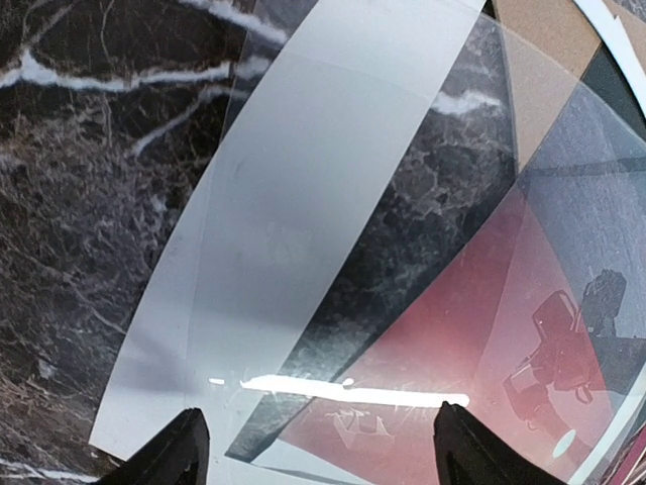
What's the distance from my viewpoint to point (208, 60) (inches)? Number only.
3.5

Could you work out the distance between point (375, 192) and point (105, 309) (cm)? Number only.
9.4

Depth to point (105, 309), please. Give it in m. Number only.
0.095

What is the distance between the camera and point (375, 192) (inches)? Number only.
4.2

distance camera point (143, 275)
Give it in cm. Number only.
9.6

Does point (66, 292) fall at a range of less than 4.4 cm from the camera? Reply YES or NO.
NO

